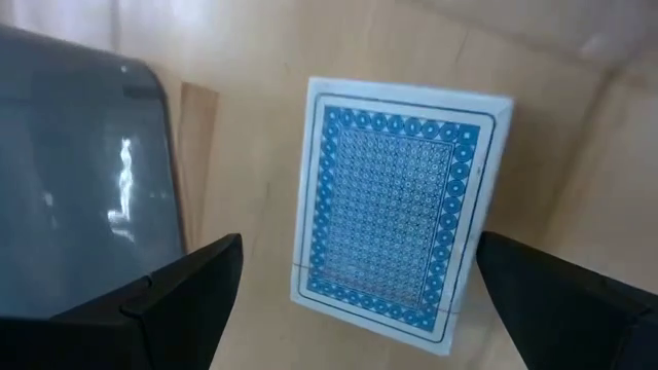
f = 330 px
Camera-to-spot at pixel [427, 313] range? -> 11 cm
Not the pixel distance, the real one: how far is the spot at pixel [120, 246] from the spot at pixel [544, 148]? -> 17 cm
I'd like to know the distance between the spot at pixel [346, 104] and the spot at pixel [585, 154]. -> 7 cm
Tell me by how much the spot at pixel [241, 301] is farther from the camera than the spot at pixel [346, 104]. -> 6 cm
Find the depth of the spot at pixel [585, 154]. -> 10 cm
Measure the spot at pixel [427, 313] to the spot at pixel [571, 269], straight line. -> 5 cm
